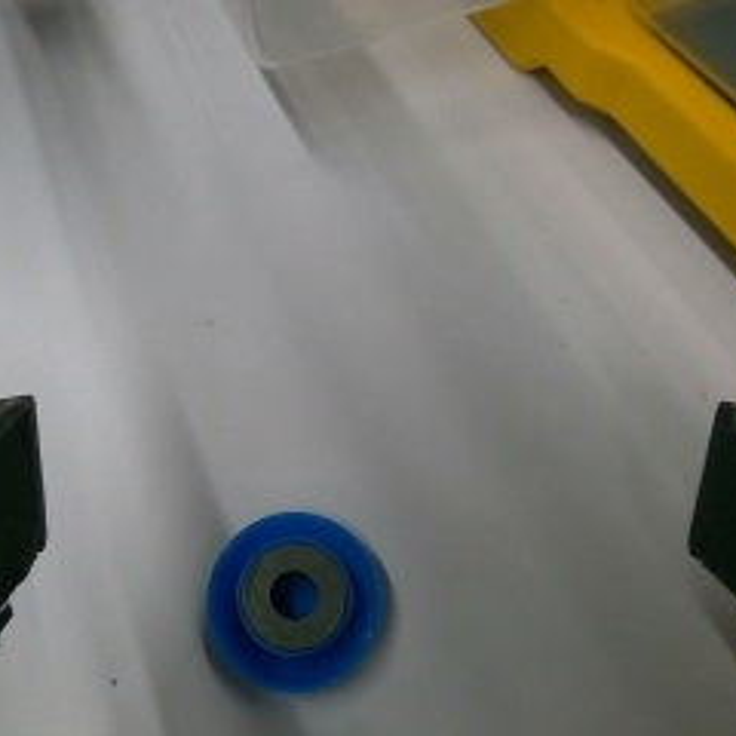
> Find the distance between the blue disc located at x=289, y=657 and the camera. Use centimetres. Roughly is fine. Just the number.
11
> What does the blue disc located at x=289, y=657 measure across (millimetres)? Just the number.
29
